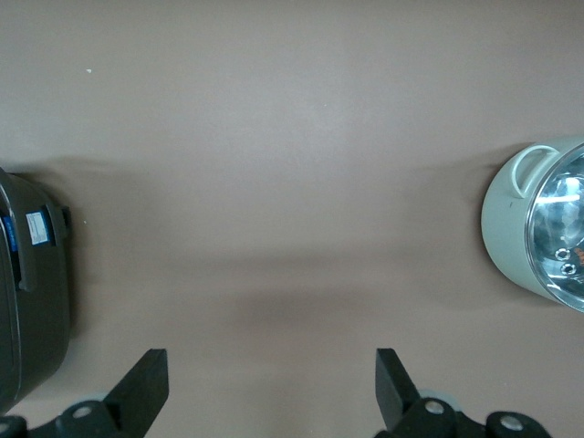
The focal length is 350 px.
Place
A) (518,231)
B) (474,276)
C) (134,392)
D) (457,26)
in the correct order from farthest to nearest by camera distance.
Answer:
(474,276), (457,26), (518,231), (134,392)

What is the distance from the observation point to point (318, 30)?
1.784ft

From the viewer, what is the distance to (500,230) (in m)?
0.508

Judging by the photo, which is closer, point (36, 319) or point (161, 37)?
point (36, 319)

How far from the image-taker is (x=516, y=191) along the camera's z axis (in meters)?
0.459

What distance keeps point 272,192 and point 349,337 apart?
0.282 metres

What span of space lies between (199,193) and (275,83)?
8.46 inches

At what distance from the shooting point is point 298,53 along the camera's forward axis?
1.801 ft

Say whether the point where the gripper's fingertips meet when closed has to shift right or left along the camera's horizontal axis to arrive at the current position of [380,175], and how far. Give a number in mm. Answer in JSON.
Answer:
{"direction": "right", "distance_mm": 150}

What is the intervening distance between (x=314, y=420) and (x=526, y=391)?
0.379 meters

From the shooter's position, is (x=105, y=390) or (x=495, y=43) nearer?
(x=495, y=43)

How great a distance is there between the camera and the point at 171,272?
1.974ft

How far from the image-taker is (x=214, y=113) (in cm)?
56.4

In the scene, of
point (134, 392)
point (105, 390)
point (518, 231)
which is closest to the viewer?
point (134, 392)

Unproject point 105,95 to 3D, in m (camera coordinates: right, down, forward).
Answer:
(-0.305, -0.205, 0.564)

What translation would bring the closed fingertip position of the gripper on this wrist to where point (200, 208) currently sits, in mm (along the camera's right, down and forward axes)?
(-146, -86, 421)

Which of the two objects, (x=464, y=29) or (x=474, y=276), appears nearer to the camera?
(x=464, y=29)

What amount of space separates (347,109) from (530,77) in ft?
0.949

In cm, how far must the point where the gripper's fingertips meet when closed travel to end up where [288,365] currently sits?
49.3

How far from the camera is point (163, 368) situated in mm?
158

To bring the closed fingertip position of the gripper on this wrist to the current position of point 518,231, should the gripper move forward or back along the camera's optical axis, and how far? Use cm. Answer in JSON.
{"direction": "forward", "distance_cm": 30.4}

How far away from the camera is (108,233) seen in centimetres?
59.5

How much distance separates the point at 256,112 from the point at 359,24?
0.681ft

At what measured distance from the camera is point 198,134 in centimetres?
56.9

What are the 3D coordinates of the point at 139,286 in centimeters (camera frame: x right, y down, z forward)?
(-26.8, 10.9, 60.6)

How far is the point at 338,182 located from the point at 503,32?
1.110 ft

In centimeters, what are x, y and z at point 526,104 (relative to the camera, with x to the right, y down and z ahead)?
(36.5, -18.7, 55.2)
